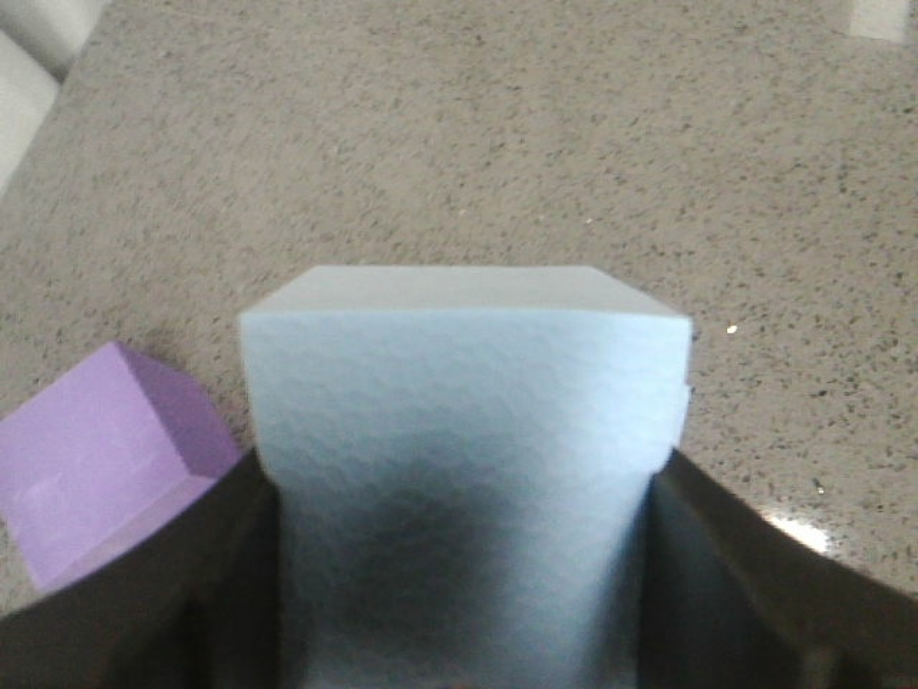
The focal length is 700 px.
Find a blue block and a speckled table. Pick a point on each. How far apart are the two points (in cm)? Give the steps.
Blue block: at (459, 490), depth ≈ 9.4 cm
Speckled table: at (474, 157), depth ≈ 32.5 cm
Gap in the image plane ≈ 9.6 cm
Depth gap = 32.5 - 9.4 = 23.1 cm
Total distance = √(gap in the image plane² + depth gap²) = √(9.6² + 23.1²) = 25.0 cm
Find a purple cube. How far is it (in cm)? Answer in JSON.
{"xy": [109, 460], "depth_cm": 23.6}
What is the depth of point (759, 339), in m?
0.280
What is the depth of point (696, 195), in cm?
30.3
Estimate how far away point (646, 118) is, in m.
0.319
